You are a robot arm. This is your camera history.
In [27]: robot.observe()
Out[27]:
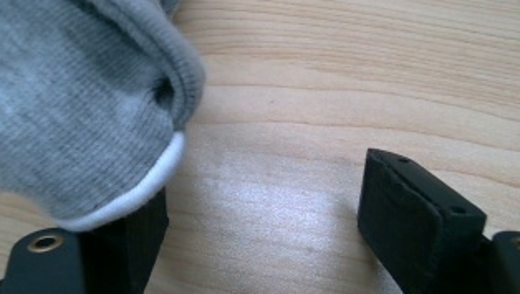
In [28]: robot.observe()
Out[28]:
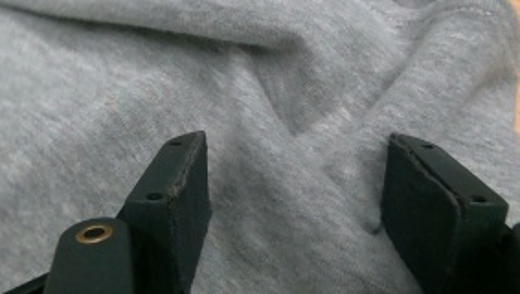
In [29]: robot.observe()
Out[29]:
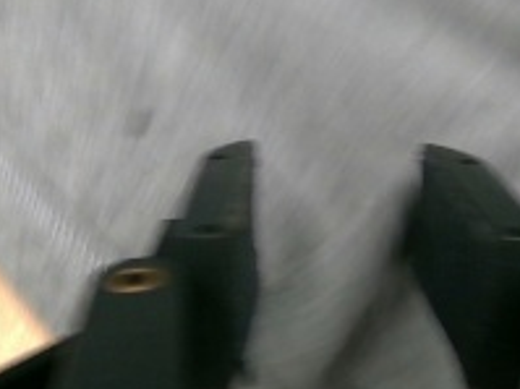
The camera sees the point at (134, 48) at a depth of 14.7 centimetres.
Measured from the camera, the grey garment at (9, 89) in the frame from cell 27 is 5.2 centimetres away.
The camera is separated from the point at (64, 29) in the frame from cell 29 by 15.0 centimetres.
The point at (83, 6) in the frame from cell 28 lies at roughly 13.5 centimetres from the camera.
